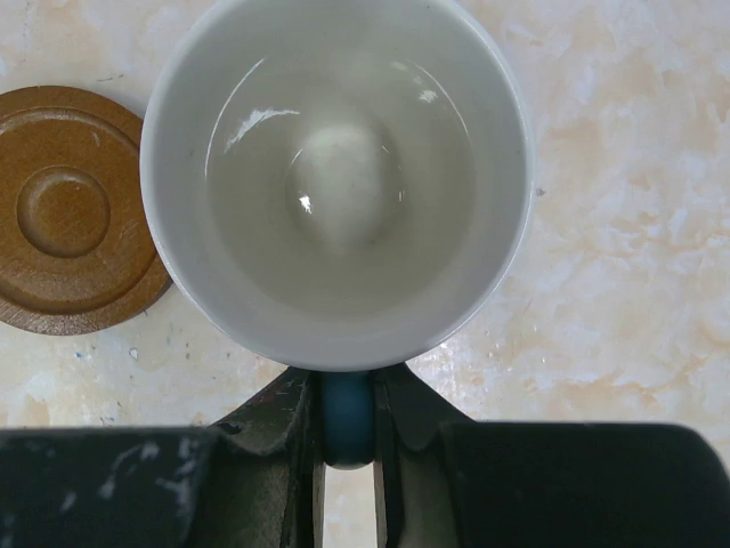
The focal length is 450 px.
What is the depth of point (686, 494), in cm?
3.1
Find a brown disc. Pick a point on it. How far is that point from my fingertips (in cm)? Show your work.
Where the fingertips would meet: pixel (353, 338), depth ≈ 14.9 cm
Brown disc: pixel (82, 268), depth ≈ 19.9 cm
Forward = object depth − fingertip depth = 19.9 − 14.9 = 5.0 cm
Right of the fingertips ≈ -12.3 cm
Down from the fingertips ≈ -2.4 cm
Total distance = √(forward² + right² + down²) = √(5.0² + (-12.3)² + (-2.4)²) = 13.5 cm
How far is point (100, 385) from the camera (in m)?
0.213
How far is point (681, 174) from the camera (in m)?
0.221
